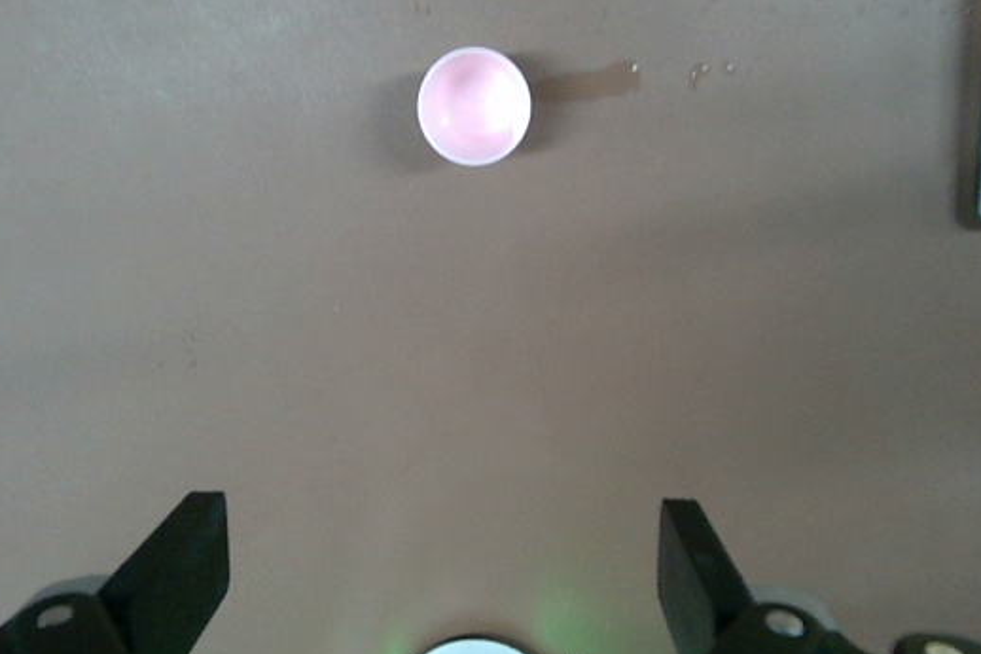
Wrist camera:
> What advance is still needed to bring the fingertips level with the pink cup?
15 inches.
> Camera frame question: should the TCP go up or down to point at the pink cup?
Up.
